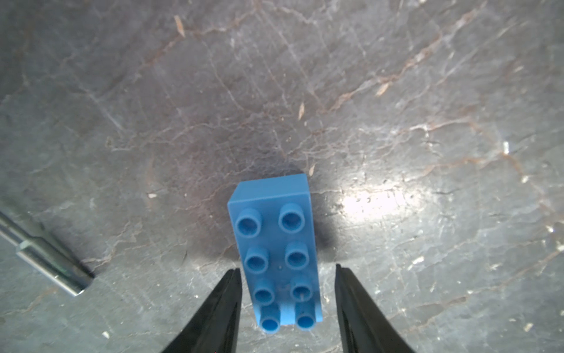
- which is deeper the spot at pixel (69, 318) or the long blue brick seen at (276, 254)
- The spot at pixel (69, 318).
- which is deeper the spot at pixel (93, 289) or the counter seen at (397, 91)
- The spot at pixel (93, 289).
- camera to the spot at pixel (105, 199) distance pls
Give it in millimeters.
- 96 mm.
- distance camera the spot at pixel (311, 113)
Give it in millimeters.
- 82 mm.
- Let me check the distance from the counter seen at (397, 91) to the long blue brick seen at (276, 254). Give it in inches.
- 3.1 in.
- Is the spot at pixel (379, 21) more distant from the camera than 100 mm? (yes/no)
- No.
